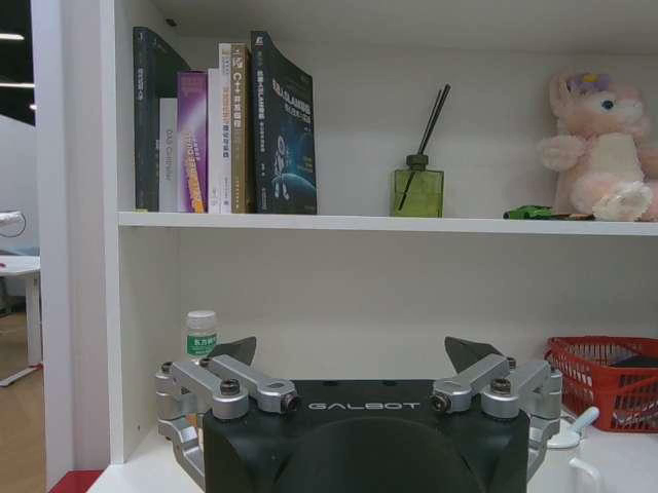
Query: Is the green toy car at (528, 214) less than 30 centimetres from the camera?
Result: nope
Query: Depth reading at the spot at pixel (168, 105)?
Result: 58.4 centimetres
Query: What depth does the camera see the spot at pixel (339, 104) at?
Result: 74.7 centimetres
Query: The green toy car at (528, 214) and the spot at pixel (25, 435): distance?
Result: 246.6 centimetres
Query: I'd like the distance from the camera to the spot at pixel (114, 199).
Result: 51.6 centimetres
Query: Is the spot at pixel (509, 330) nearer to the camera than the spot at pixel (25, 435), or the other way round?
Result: the spot at pixel (509, 330)
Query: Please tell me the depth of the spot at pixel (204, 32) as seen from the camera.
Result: 70.6 centimetres
